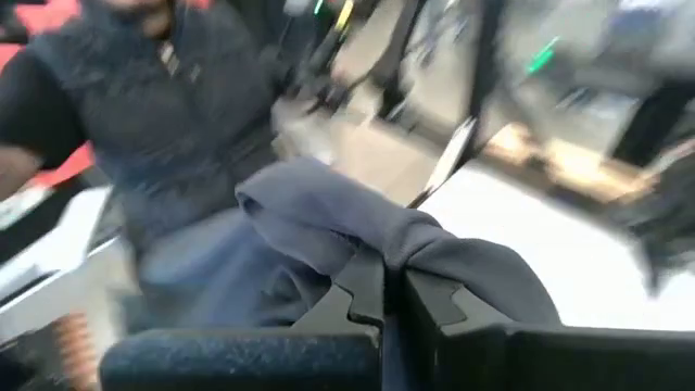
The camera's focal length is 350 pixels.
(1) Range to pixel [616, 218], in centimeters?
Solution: 68.0 cm
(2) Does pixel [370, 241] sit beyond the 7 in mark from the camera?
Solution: no
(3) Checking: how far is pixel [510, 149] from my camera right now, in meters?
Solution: 0.816 m
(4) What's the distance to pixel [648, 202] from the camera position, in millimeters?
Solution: 570 mm
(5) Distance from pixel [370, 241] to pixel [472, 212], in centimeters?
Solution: 69.7 cm
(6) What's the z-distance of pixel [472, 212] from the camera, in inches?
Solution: 29.4 in
